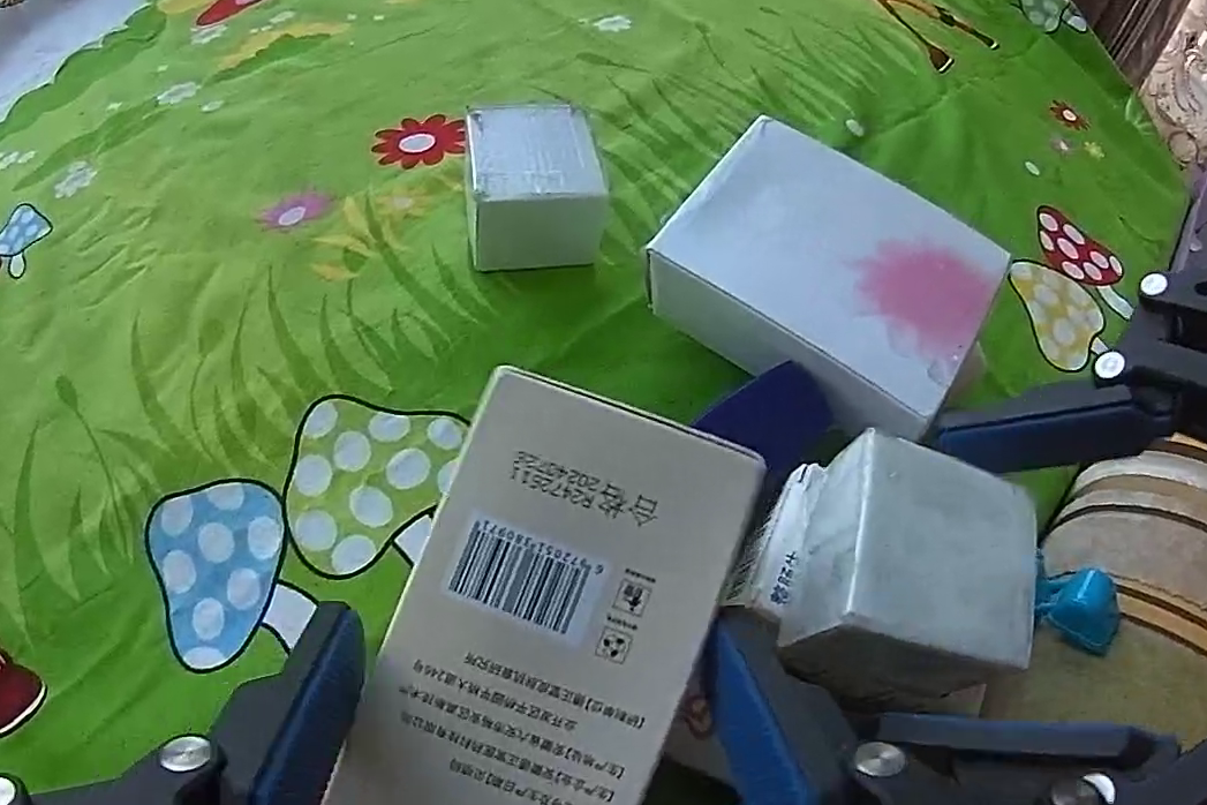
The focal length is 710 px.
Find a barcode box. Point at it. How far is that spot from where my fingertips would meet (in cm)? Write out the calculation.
Where the fingertips would meet: at (528, 615), depth ≈ 13.1 cm
Barcode box: at (564, 587), depth ≈ 11.3 cm
Ahead = object depth - fingertip depth = 11.3 - 13.1 = -1.8 cm
Right of the fingertips ≈ 0.6 cm
Down from the fingertips ≈ -0.9 cm
Straight-line distance = sqrt(ahead^2 + right^2 + down^2) = sqrt((-1.8)^2 + 0.6^2 + (-0.9)^2) = 2.1 cm
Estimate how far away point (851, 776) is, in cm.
7.3
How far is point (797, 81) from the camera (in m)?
0.292
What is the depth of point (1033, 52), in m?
0.348
